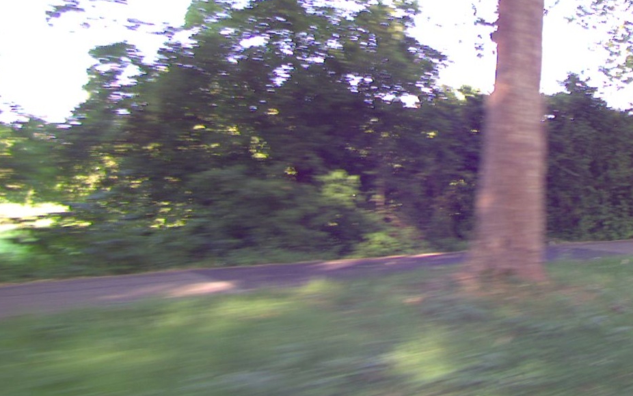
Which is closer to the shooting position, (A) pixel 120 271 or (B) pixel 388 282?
(B) pixel 388 282

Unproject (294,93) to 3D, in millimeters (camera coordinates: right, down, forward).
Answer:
(-450, -2250, 15390)

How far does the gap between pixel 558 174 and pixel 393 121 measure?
5441 mm

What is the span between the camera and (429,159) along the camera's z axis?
14.5 meters

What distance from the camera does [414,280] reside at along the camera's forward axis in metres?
7.93

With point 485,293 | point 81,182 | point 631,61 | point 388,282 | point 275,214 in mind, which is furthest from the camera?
point 631,61

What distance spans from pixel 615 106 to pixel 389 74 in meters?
8.51

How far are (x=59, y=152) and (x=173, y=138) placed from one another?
224cm

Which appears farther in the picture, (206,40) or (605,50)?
(605,50)

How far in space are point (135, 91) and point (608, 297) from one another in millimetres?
10547

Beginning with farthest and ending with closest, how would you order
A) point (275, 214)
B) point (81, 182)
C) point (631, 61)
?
point (631, 61)
point (81, 182)
point (275, 214)

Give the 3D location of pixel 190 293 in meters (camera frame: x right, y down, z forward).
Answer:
(-1.36, 1.02, 7.82)

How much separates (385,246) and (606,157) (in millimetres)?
8807

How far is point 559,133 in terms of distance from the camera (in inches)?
671

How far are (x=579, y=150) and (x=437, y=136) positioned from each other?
537cm

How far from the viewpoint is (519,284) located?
7533 mm

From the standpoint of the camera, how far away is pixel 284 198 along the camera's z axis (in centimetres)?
1333

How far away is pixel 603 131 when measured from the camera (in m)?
18.0

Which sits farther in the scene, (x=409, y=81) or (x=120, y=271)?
(x=409, y=81)

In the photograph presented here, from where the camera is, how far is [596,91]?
58.0 ft

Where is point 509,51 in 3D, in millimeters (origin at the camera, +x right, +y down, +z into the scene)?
(2348, -1716, 8000)

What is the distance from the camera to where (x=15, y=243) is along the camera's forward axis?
11.7 meters

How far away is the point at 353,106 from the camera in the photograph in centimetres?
1616
